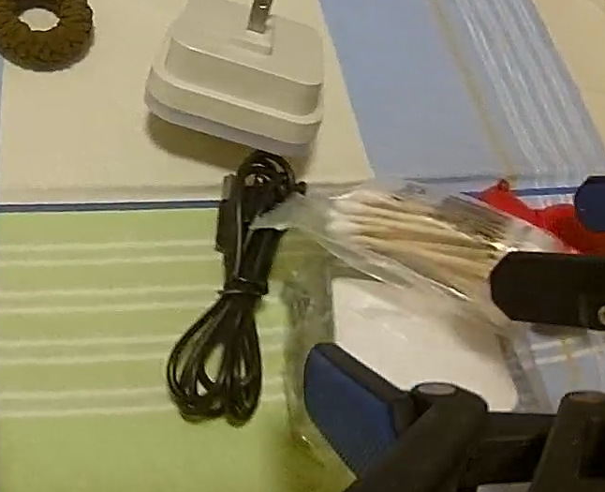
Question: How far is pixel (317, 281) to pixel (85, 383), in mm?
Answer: 80 mm.

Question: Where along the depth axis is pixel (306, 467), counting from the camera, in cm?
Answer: 22.0 cm.

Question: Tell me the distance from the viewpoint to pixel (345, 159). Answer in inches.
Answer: 11.2 in.

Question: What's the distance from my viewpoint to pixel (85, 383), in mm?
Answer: 209 mm.

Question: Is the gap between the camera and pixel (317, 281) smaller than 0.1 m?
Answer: No.

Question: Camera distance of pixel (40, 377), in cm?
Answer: 20.5 cm.

